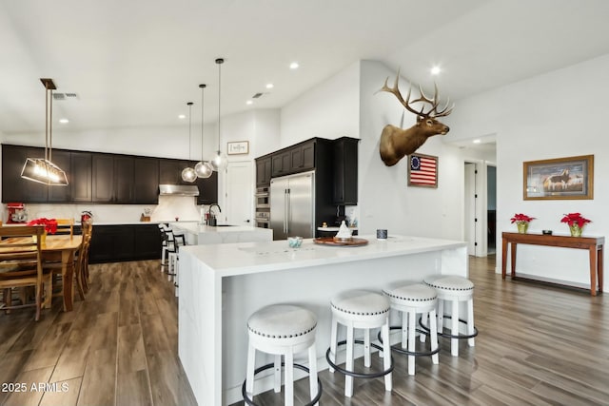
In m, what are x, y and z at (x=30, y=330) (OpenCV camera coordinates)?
(-2.59, 1.21, 2.89)

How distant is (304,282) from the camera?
2.21m

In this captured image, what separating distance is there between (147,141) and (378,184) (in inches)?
221

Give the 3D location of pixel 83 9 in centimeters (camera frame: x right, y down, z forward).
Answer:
(-191, -168, 264)

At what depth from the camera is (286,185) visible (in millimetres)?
5941

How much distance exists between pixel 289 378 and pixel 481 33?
5005 millimetres

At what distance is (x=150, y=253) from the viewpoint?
22.6ft

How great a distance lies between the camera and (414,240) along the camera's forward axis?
9.80ft

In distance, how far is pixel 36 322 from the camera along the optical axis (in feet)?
10.1

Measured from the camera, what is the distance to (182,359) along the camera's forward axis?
2.30 m

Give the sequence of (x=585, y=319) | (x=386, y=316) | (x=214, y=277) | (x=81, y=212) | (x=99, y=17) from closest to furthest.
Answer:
1. (x=214, y=277)
2. (x=386, y=316)
3. (x=99, y=17)
4. (x=585, y=319)
5. (x=81, y=212)

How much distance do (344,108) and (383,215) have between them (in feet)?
6.58

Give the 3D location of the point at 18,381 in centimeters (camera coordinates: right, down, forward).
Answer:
(-193, 121, 206)

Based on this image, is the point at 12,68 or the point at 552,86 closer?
the point at 12,68

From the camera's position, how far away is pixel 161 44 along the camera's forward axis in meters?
3.50

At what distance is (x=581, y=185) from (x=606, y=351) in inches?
124

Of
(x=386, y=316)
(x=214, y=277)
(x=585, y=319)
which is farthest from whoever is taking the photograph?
(x=585, y=319)

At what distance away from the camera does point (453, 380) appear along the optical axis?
6.95 ft

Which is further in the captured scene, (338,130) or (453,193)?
(453,193)

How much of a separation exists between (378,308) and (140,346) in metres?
2.07

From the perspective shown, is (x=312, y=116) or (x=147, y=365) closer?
(x=147, y=365)

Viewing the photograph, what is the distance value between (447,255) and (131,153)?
7088 millimetres

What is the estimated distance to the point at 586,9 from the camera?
368cm
